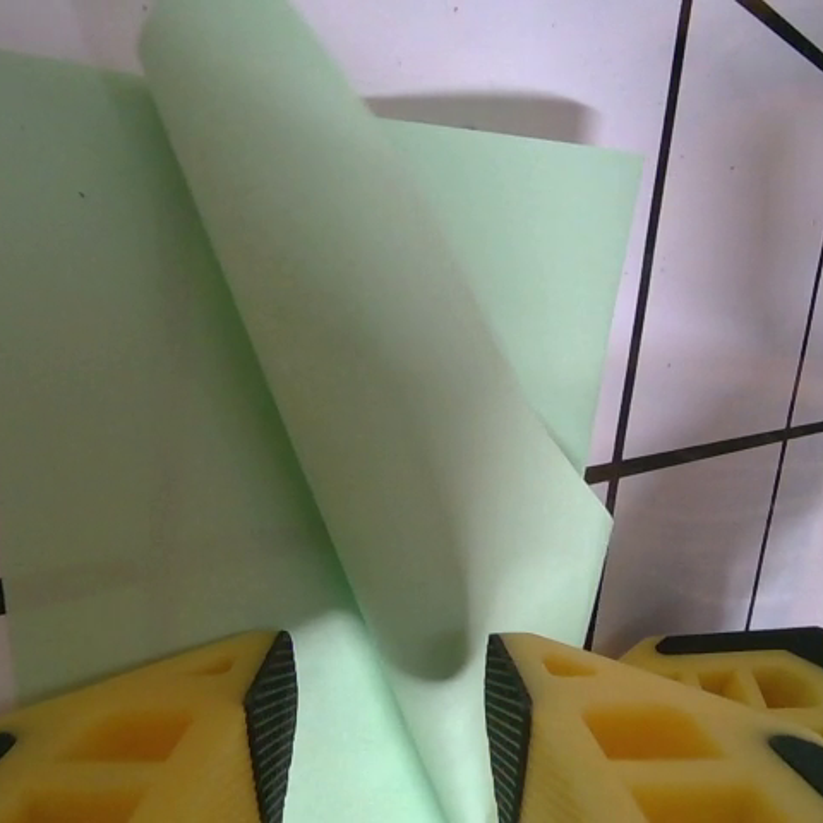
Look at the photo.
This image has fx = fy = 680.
The arm's lateral step to align the jaws with the paper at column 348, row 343 is 0.5 cm to the left.
The axial distance from the jaws to the paper is 1.3 cm.
In image space, the end effector points at the paper after moving up.
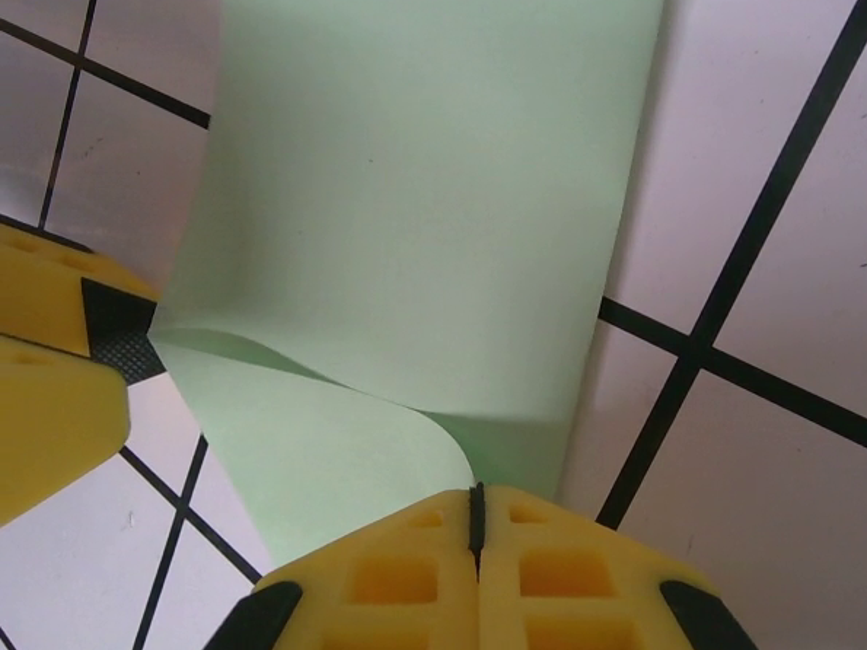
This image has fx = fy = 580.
The arm's lateral step to align the jaws with the paper at column 423, row 174 is 1.1 cm to the left.
The axial distance from the jaws to the paper at column 423, row 174 is 5.2 cm.
In image space, the end effector points at the paper at column 423, row 174 after moving up.
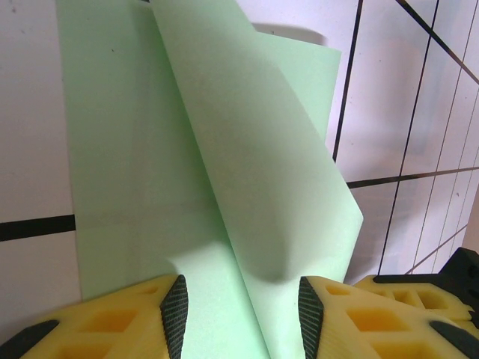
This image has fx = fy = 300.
The arm's lateral step to align the jaws with the mint-green paper at column 187, row 187 is 1.7 cm to the left.
The axial distance from the jaws to the mint-green paper at column 187, row 187 is 1.0 cm.
In image space, the end effector points at the mint-green paper at column 187, row 187 after moving up.
